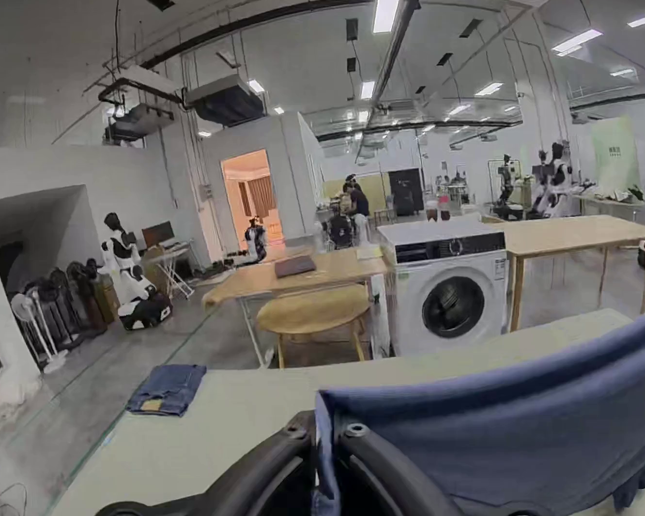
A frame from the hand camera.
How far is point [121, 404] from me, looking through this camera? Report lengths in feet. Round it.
5
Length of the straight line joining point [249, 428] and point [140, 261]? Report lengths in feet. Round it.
11
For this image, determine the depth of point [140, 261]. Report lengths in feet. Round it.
10
